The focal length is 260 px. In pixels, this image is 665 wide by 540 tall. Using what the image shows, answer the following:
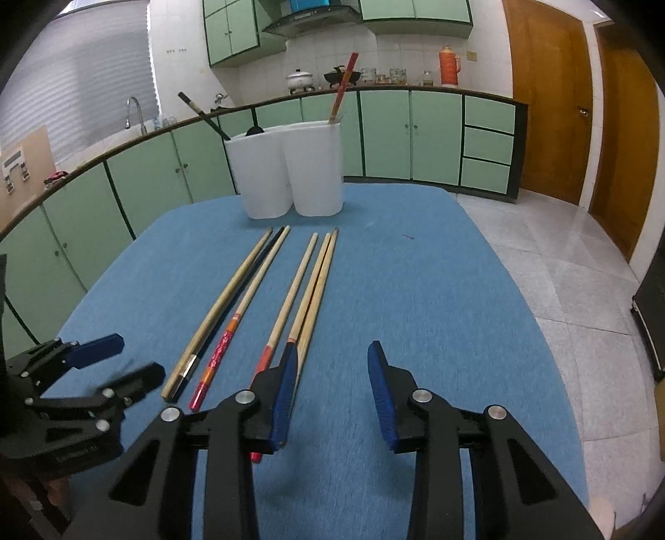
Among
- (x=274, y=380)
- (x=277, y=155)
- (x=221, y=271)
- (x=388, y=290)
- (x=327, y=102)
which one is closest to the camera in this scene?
(x=274, y=380)

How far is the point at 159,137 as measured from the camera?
1.083m

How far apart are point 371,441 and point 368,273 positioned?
148 mm

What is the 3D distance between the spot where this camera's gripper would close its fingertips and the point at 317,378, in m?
0.036

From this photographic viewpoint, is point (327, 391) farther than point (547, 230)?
No

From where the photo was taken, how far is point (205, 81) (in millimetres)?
1648

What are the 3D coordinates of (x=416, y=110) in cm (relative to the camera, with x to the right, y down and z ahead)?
(56.8, -116.4, 136.6)

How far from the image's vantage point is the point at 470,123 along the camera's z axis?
1.267 meters

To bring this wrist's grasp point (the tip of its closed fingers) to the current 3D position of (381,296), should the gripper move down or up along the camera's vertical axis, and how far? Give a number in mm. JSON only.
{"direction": "up", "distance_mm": 26}

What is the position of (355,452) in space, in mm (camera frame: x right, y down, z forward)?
(12, 91, 115)

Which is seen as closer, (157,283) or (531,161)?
(157,283)

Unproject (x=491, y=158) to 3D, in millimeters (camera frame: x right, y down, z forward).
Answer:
(1097, -858, 1356)

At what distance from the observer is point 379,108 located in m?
1.455

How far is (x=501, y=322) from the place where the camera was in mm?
168

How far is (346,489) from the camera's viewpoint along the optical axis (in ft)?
0.324

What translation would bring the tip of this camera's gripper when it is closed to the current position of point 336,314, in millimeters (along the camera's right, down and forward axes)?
(2, -13, 67)

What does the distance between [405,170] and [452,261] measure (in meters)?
1.730

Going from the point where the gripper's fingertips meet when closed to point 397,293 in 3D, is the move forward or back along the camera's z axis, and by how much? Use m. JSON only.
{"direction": "forward", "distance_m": 0.076}

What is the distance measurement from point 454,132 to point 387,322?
175.8 cm

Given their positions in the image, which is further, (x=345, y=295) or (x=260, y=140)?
(x=260, y=140)

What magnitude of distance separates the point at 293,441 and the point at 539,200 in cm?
244.6

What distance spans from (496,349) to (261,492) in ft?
0.578

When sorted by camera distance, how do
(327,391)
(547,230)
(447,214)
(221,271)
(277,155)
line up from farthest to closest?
1. (547,230)
2. (447,214)
3. (277,155)
4. (221,271)
5. (327,391)

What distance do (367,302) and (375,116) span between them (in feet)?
5.866

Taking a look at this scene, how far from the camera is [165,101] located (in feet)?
4.549

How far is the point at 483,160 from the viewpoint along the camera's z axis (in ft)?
4.562

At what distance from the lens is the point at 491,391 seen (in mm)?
128
